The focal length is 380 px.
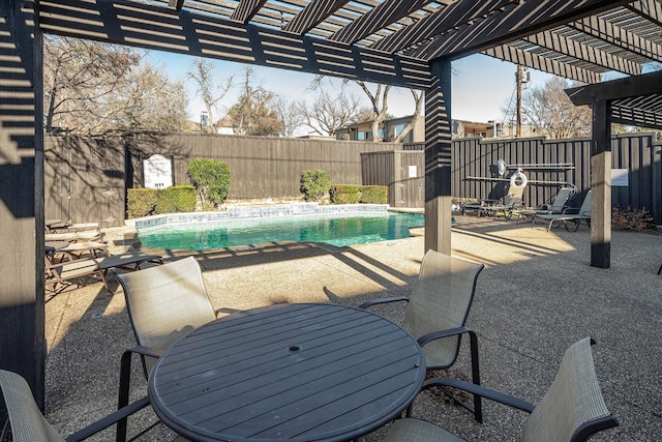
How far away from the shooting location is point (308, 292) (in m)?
4.13

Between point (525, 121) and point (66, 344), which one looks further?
point (525, 121)

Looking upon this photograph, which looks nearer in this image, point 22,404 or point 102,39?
point 22,404

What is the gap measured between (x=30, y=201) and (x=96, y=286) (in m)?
2.92

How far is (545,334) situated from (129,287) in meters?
3.00

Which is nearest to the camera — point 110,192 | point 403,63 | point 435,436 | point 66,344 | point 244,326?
point 435,436

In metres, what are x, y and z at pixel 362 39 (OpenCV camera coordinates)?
(0.32, -1.86, 3.89)

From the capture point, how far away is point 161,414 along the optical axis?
1.13m

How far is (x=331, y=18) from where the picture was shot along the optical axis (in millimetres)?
3654

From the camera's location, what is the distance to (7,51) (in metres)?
1.98

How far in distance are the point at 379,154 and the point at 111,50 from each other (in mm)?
9503

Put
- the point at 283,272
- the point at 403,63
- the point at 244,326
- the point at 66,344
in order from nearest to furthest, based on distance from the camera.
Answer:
the point at 244,326, the point at 66,344, the point at 403,63, the point at 283,272

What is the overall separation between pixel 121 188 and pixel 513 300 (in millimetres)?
9529

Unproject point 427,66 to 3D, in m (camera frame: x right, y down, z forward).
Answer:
(1.12, -1.79, 4.40)

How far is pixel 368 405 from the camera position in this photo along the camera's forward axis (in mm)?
1164

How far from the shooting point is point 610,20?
4.14 metres

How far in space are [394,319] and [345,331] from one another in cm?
171

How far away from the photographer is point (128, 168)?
37.0 ft

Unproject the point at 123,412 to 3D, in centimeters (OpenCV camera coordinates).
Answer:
(-71, 66, 130)

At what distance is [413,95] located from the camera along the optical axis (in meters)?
22.5

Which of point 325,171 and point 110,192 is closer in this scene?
point 110,192

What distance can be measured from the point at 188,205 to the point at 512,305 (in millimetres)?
9933

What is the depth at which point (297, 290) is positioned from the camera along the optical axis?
422 cm
